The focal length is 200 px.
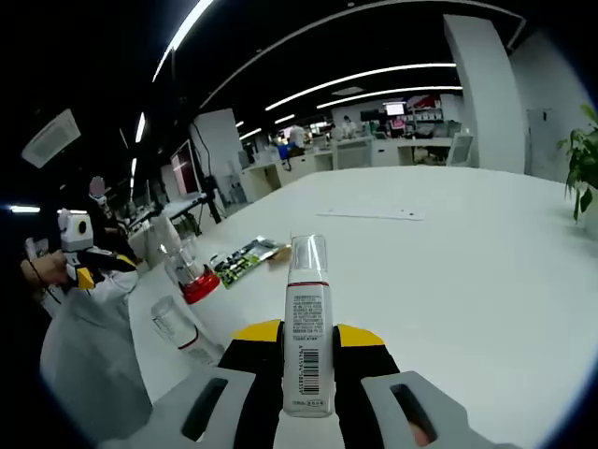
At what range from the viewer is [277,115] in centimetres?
535.8

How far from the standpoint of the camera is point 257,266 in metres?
0.396

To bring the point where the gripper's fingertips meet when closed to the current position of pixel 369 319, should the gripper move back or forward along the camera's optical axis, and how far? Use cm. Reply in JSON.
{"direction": "forward", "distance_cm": 9.2}

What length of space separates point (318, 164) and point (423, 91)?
5.036m

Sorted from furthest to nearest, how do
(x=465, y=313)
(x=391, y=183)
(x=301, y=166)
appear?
(x=301, y=166), (x=391, y=183), (x=465, y=313)

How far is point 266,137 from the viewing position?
17.960 feet

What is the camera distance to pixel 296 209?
2.150 ft

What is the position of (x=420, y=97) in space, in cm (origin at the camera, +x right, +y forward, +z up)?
(338.6, 436.5, 419.7)

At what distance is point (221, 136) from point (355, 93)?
4202 mm

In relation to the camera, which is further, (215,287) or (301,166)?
(301,166)

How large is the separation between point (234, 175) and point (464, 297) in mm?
4695

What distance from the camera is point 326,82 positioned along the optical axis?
4.162m

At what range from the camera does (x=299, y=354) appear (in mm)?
86

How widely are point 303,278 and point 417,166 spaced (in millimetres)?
949

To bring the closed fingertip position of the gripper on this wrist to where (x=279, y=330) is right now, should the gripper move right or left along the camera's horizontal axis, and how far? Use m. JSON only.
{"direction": "left", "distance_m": 0.028}

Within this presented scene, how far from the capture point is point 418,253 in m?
0.302

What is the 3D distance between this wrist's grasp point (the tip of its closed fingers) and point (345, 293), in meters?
0.154

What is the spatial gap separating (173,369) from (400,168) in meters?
1.076

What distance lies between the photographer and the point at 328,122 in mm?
5562

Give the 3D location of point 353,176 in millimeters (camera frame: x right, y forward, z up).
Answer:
(202, 898, 267)

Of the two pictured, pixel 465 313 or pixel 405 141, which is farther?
pixel 405 141

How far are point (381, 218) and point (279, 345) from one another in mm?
422

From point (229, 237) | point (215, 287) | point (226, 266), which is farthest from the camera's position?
point (229, 237)

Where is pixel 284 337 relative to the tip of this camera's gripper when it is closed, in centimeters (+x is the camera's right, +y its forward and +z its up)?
(-2.6, -3.4, -0.1)

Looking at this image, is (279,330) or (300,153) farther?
(300,153)

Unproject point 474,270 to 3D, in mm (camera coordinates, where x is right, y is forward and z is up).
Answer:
(250, 221, -59)

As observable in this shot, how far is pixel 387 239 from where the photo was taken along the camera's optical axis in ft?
1.197
